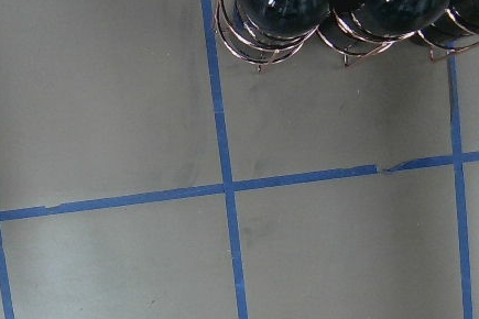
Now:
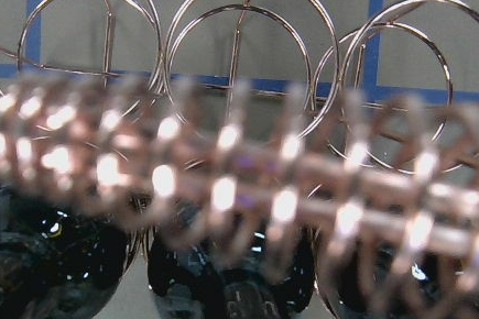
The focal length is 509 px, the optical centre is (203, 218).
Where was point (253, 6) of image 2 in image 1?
out of view
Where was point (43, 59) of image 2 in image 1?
out of view
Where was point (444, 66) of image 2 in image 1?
out of view
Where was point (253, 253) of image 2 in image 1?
out of view
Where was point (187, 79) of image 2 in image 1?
out of view
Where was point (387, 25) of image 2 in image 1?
out of view
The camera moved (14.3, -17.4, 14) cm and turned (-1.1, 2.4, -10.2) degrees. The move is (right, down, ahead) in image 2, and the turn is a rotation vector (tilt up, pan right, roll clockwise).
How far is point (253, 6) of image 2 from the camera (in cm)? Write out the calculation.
Match in image 1: out of view, so can't triangulate
Depth by eye ≈ 34.7 cm
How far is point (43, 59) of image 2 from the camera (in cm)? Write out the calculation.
Match in image 1: out of view, so can't triangulate
Depth by eye ≈ 35.2 cm
